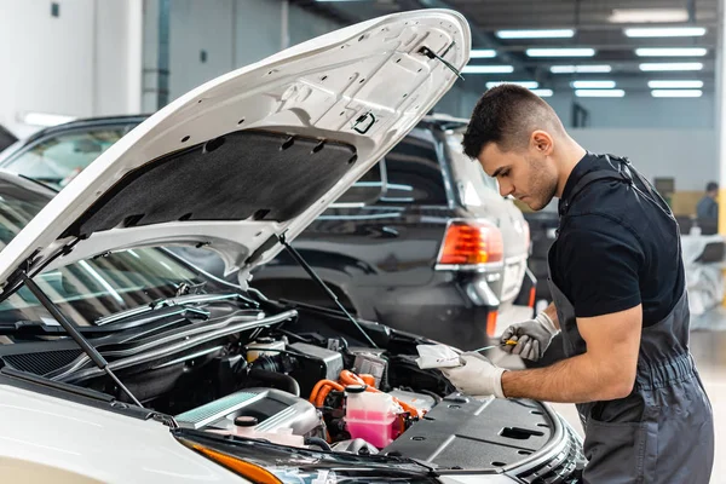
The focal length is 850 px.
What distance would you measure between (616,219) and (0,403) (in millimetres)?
1413

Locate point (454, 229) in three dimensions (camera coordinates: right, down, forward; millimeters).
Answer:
(526, -73, 4875)

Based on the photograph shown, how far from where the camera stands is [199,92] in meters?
1.82

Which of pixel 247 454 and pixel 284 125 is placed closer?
pixel 247 454

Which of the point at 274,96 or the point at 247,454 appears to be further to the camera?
the point at 274,96

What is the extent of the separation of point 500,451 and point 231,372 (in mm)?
983

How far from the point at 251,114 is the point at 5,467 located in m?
1.00

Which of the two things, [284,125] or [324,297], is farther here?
[324,297]

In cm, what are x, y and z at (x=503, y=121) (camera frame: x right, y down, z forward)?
(34, -29, 203)

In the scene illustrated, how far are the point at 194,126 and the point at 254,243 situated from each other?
1101 millimetres

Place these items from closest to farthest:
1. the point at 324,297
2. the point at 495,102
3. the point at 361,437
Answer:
the point at 495,102, the point at 361,437, the point at 324,297

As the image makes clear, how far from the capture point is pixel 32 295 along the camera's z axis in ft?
7.90

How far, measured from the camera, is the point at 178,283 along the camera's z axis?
123 inches

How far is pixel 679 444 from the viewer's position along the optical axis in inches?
77.2

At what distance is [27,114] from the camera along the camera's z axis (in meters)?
9.29

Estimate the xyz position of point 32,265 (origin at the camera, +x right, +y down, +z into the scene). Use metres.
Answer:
(-0.79, 0.06, 2.01)

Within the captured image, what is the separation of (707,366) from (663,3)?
8.47 m

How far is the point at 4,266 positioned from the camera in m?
1.91

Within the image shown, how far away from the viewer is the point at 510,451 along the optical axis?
7.33 ft

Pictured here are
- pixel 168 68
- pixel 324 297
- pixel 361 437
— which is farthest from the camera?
pixel 168 68

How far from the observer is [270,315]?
3.10m

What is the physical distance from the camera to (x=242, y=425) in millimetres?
2104

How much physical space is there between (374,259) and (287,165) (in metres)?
2.44
